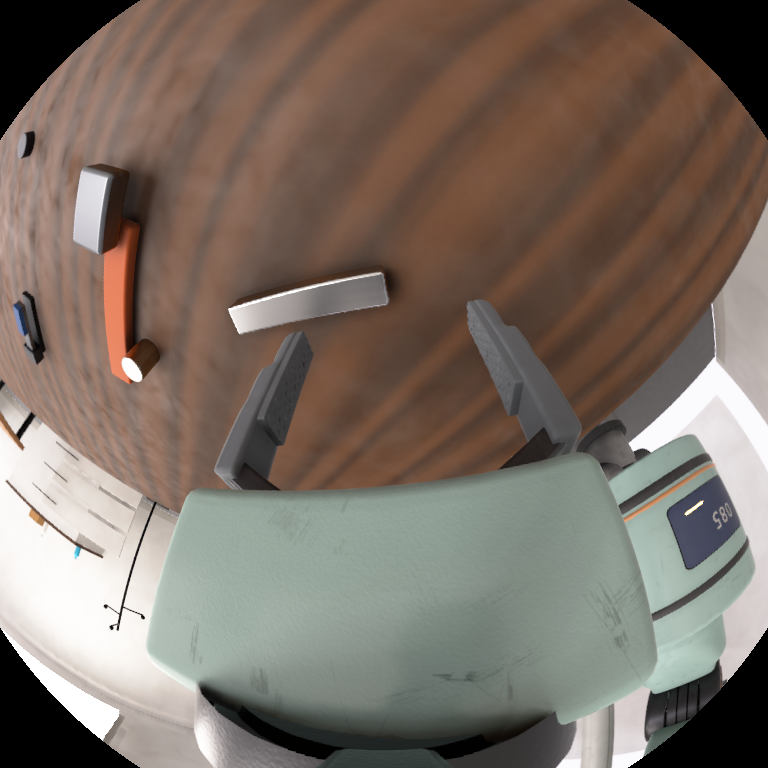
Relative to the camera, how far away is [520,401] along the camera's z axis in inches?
3.18

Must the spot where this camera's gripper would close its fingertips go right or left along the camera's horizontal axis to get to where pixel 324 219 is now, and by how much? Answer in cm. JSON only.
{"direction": "left", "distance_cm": 3.3}

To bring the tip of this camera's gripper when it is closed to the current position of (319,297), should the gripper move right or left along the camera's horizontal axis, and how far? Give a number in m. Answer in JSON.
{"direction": "left", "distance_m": 0.036}

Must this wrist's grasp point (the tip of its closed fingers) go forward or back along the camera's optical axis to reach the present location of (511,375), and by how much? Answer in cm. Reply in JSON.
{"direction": "back", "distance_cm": 5.4}

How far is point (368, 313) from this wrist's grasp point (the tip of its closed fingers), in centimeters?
3.7

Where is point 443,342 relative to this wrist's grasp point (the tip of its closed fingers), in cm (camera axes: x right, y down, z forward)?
(3.8, 0.0, 4.5)

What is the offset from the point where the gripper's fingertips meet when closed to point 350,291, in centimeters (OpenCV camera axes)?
(-1.9, -2.1, 0.6)

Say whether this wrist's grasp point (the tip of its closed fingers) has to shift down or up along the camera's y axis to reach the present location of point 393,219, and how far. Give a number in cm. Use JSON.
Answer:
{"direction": "up", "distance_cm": 5.9}

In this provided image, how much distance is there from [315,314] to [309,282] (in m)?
0.018

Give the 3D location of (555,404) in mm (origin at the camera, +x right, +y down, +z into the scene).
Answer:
(47, 6, 65)

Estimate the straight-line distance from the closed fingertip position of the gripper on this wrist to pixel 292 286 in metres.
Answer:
0.060

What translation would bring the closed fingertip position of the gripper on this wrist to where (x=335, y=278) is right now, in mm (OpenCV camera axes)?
(-27, -28, 4)

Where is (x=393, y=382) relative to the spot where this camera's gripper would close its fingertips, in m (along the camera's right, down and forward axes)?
(0.006, 0.026, 0.068)

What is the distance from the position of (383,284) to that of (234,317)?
92mm

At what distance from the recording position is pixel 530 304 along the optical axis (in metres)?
0.156

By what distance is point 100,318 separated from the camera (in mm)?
151

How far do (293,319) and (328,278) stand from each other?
0.103 ft

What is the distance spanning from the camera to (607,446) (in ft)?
1.250

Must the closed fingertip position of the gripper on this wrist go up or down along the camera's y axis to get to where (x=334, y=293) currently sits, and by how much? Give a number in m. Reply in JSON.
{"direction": "up", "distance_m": 0.021}

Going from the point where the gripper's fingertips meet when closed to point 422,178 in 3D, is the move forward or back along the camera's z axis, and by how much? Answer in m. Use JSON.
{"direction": "back", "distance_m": 0.021}
